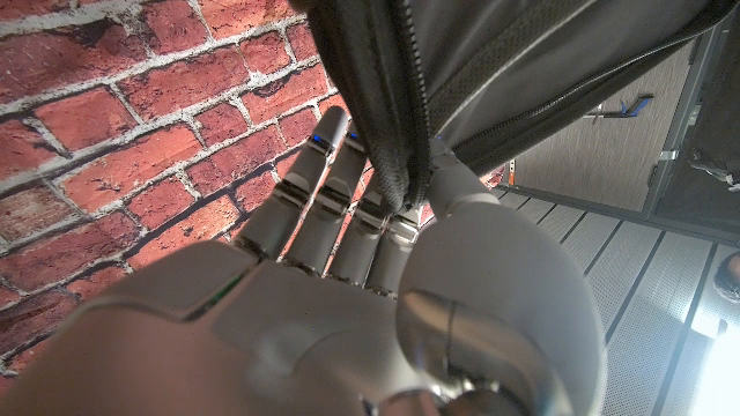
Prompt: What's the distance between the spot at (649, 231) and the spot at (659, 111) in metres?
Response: Just about 0.71 m.

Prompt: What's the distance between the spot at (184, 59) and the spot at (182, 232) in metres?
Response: Just about 0.27 m.

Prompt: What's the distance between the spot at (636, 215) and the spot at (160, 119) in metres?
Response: Just about 2.55 m.

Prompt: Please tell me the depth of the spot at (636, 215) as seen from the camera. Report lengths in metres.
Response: The camera is 1.78 m from the spot at (636, 215).

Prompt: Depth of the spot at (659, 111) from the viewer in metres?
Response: The camera is 1.46 m from the spot at (659, 111).

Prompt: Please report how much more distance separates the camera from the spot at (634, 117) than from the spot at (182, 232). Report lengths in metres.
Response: About 1.08 m.

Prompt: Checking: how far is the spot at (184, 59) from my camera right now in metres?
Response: Roughly 0.42 m from the viewpoint.

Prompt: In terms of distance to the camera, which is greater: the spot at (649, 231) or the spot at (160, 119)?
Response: The spot at (649, 231) is farther.

